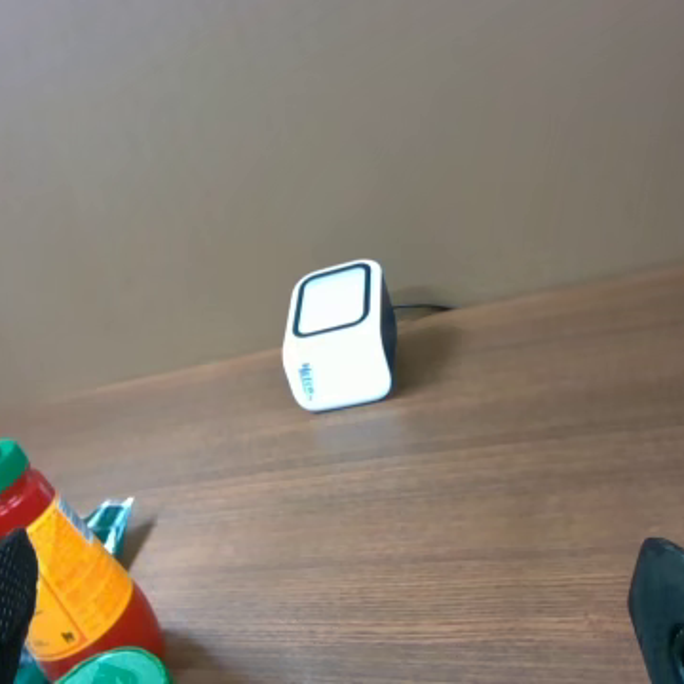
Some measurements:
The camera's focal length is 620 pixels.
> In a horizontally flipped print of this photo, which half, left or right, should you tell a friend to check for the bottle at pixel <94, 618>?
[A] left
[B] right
B
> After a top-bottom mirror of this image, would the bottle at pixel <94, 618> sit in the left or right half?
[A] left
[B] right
A
